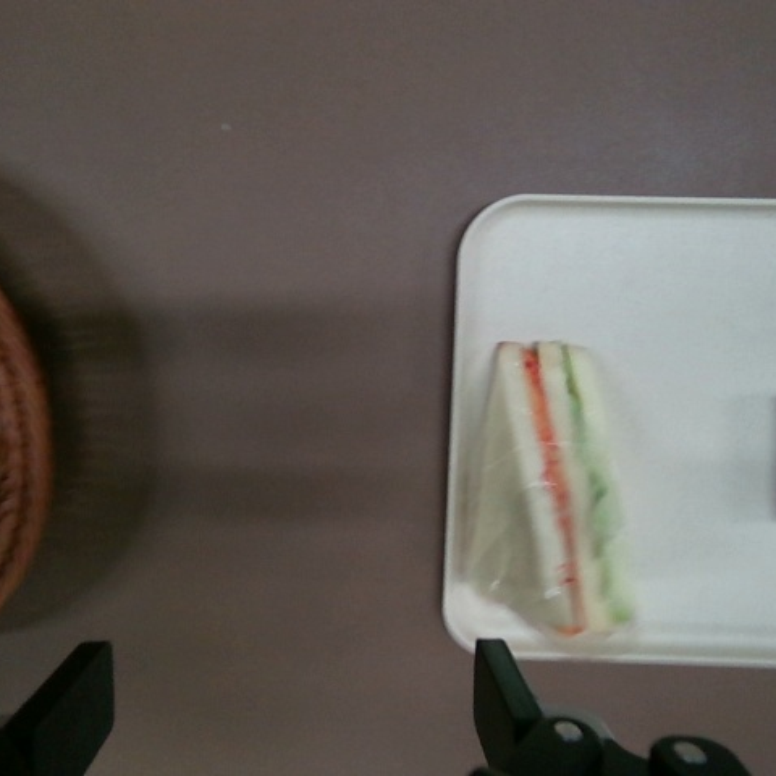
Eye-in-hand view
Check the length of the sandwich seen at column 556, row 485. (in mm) 148 mm
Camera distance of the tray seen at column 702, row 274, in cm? 33.3 cm
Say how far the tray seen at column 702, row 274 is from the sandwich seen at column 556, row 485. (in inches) 5.6 in
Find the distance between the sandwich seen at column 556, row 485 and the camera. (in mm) 302 mm
